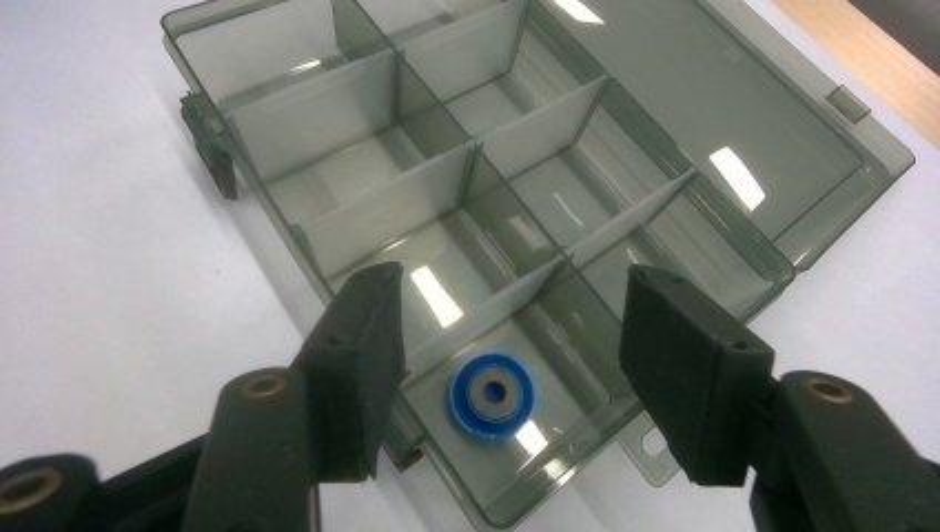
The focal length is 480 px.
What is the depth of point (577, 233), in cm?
19.9
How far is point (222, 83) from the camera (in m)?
0.19
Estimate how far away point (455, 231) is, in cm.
19.0
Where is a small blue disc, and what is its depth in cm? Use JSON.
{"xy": [491, 384], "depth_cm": 16.3}
